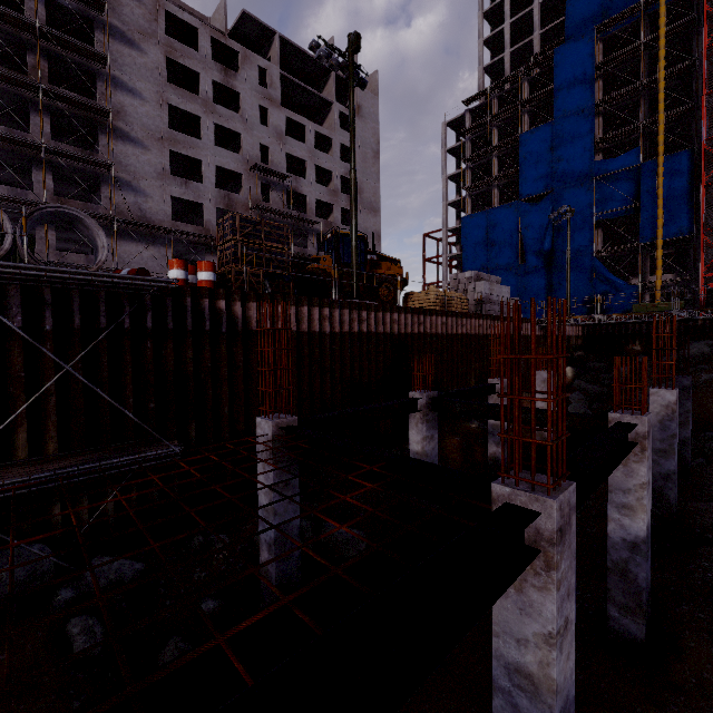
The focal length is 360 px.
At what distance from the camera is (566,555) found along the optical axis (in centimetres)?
346

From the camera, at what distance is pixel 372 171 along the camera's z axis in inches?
1932

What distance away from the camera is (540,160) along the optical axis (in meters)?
42.7

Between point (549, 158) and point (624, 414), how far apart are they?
4623 cm

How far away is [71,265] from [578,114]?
51684 millimetres

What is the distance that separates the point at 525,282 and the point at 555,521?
46.8 m

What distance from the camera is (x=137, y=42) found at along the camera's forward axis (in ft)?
97.3

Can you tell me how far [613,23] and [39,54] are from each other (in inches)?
2092

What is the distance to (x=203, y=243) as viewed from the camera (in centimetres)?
3353

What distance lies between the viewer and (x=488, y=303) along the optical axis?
2377cm

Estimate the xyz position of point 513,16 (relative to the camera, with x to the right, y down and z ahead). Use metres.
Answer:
(23.72, -51.58, 54.03)

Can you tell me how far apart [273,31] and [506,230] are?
3481 centimetres

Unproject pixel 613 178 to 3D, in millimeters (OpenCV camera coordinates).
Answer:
(27372, -18941, 38000)

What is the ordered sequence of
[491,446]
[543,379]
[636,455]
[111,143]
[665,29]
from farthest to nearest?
[665,29]
[111,143]
[543,379]
[491,446]
[636,455]

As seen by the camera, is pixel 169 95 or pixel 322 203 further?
pixel 322 203

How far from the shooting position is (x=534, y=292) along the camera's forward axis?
4381 centimetres

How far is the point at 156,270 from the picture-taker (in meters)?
30.8

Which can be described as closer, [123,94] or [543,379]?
[543,379]

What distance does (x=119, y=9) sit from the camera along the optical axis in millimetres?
28797

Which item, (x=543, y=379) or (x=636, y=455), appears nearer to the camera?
(x=636, y=455)

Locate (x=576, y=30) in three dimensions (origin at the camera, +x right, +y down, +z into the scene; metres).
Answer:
(26.56, -39.33, 43.03)

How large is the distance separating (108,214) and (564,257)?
45.2m

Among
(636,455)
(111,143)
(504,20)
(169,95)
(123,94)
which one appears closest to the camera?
(636,455)
